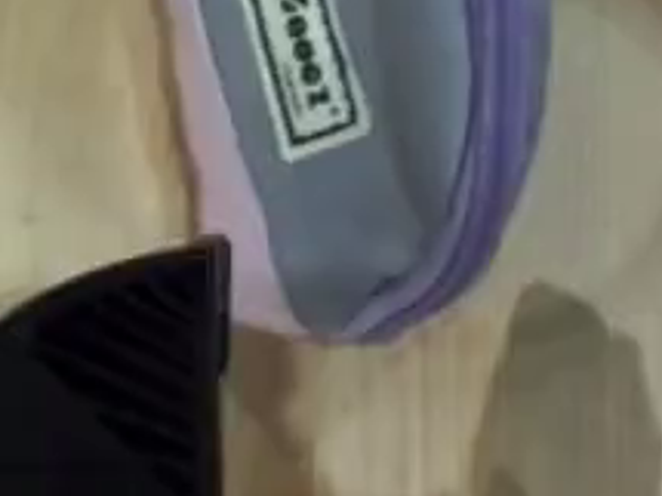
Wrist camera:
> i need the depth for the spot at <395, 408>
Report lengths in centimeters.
roughly 27.9 cm
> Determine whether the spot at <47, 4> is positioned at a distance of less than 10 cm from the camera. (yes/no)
no
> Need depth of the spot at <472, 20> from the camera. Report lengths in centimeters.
roughly 20.0 cm
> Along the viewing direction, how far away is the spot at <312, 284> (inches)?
roughly 8.9 in
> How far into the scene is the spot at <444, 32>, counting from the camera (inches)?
roughly 8.0 in
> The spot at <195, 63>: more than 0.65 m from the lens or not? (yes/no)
no
